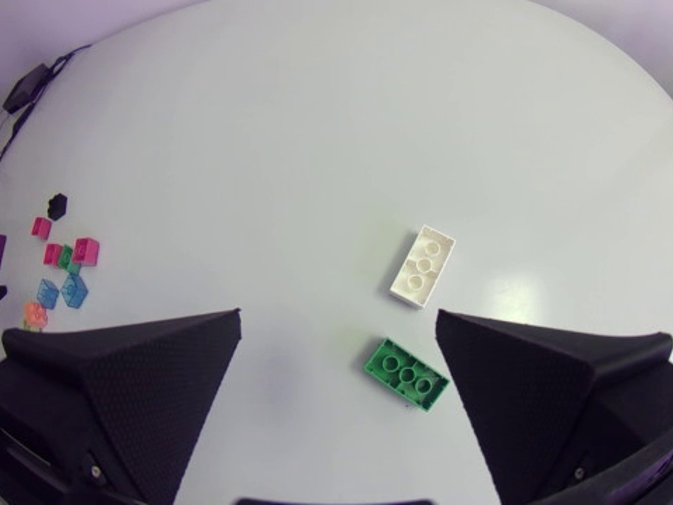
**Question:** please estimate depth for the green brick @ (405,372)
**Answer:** 238mm

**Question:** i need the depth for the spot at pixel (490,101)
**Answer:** 317mm

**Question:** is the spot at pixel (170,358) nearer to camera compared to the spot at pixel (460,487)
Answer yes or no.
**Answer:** Yes

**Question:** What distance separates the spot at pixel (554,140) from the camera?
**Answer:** 293mm

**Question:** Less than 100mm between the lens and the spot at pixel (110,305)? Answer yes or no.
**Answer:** No

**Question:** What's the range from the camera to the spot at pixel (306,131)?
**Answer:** 333mm

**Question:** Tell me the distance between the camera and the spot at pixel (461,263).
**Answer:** 272mm

